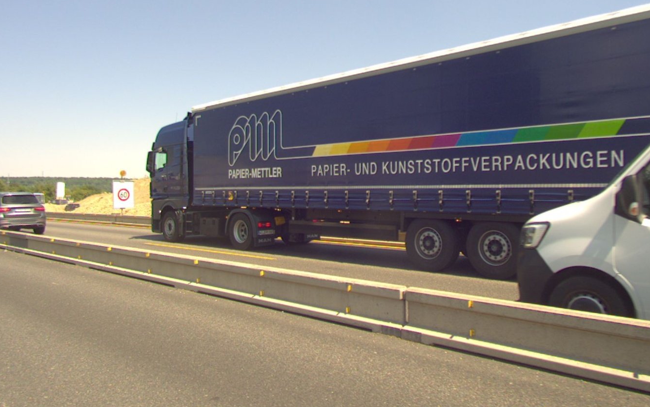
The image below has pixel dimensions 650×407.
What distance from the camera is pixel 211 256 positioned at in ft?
39.3

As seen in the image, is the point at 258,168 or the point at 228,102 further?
the point at 228,102

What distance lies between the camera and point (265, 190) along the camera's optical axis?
12.2 m

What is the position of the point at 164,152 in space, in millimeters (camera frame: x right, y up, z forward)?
(-5045, 1576, 15321)

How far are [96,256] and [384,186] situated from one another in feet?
19.6

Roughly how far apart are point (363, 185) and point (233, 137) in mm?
4564

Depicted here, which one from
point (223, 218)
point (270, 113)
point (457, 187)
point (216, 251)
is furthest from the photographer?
point (223, 218)

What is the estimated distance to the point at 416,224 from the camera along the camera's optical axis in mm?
9788

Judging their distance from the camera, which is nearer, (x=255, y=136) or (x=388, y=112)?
(x=388, y=112)

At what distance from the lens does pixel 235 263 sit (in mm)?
10822

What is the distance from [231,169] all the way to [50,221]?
9178mm

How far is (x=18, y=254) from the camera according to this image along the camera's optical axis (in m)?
12.9

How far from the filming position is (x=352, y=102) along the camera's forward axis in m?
10.2

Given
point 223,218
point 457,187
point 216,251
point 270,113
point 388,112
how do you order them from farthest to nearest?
point 223,218, point 216,251, point 270,113, point 388,112, point 457,187

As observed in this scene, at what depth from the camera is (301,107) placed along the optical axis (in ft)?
37.1

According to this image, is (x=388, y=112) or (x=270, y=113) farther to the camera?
(x=270, y=113)

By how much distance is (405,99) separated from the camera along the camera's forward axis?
9311mm

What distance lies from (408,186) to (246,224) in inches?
203

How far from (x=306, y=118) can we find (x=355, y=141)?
5.26 ft

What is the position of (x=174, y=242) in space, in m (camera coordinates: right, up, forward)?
(-4.84, -1.20, 15.88)

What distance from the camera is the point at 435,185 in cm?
893

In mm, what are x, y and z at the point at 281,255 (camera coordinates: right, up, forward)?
(-1079, -1246, 12125)

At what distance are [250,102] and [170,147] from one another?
4.18m
